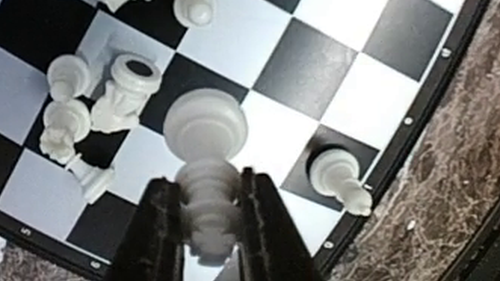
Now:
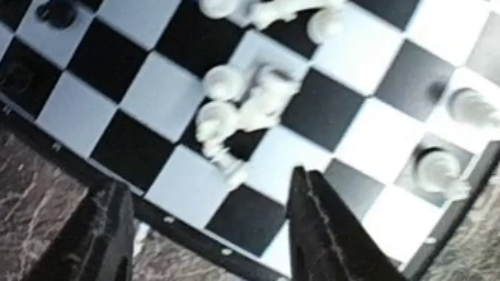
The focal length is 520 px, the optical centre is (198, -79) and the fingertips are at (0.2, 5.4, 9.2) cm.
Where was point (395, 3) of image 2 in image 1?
out of view
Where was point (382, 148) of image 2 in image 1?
[266, 149]
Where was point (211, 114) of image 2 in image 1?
[56, 116]
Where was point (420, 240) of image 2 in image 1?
[318, 245]
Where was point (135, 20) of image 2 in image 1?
out of view
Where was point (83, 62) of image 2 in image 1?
out of view
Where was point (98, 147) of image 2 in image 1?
out of view
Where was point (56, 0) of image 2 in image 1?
out of view
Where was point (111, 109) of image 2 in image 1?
out of view
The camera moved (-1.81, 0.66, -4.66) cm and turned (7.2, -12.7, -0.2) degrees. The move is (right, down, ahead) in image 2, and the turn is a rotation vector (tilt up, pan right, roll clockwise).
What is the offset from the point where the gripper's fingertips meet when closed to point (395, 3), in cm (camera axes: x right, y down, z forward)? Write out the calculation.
Match in image 1: out of view, so can't triangulate
Depth ≈ 21.9 cm
Right of the camera ≈ 8.8 cm
Down from the camera ≈ 3.7 cm
From the fingertips = (right, down, depth) - fingertips = (8.8, 3.7, 21.9) - (0.2, 5.4, 9.2) = (8.6, -1.7, 12.7) cm
Between the fingers? no
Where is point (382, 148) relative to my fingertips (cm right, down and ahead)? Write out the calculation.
Match in image 1: (266, 149)
Lens distortion: too large to triangulate
Depth ≈ 20.9 cm
Right of the camera ≈ 8.3 cm
Down from the camera ≈ 10.2 cm
From the fingertips = (right, down, depth) - fingertips = (8.3, 10.2, 20.9) - (0.2, 5.4, 9.2) = (8.1, 4.8, 11.7) cm
Between the fingers? no
